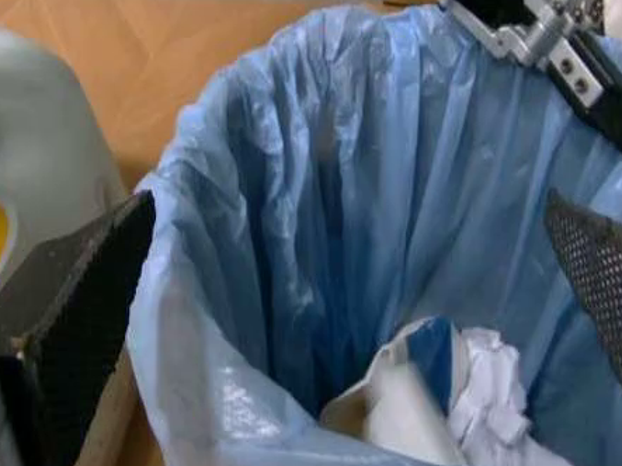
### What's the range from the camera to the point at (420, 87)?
Approx. 265 mm.

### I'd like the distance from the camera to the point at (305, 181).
Approx. 266 mm.

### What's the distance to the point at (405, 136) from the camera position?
Approx. 273 mm.

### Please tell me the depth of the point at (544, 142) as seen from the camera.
Approx. 264 mm.

